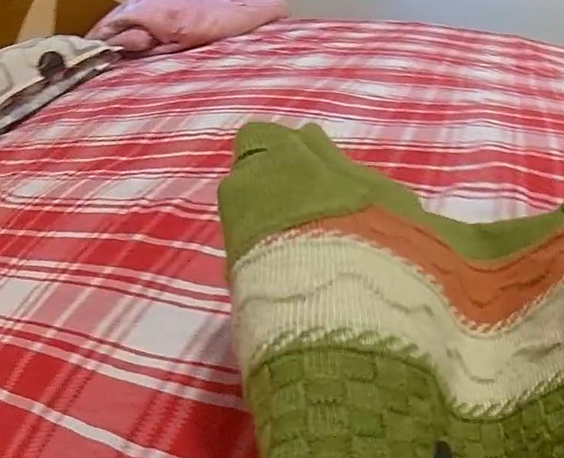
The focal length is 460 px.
- striped sweater position in the image: (372, 351)
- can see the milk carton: nope
